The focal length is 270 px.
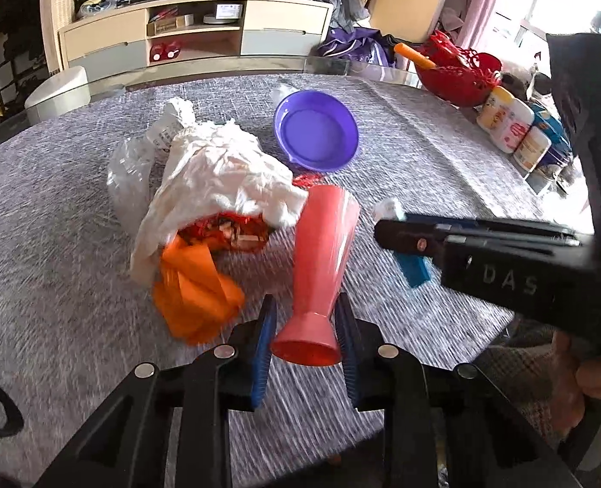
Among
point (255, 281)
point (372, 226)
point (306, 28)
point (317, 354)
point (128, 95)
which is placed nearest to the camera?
point (317, 354)

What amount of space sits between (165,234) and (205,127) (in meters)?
0.07

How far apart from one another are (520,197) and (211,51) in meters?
1.54

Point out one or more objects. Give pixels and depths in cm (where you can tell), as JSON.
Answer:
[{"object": "pink tube", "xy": [320, 267], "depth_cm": 11.2}, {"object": "window", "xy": [566, 5]}, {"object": "grey table", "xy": [414, 138], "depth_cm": 28.5}]

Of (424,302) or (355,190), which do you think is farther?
(355,190)

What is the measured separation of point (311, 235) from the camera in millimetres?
121

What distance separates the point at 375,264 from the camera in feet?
0.56

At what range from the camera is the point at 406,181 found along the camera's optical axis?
0.23 metres

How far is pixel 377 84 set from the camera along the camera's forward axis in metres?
0.38

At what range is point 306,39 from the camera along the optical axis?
45.55 inches

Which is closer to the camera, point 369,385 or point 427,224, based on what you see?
point 369,385

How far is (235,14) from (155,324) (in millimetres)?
1465

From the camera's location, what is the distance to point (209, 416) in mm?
52

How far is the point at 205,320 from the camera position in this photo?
110 millimetres

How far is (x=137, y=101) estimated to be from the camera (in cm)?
24.1

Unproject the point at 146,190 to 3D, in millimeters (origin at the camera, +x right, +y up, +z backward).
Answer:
(-83, 28, -125)

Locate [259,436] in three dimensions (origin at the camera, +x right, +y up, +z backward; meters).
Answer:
(-0.020, -0.091, -0.101)

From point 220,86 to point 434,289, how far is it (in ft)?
1.04
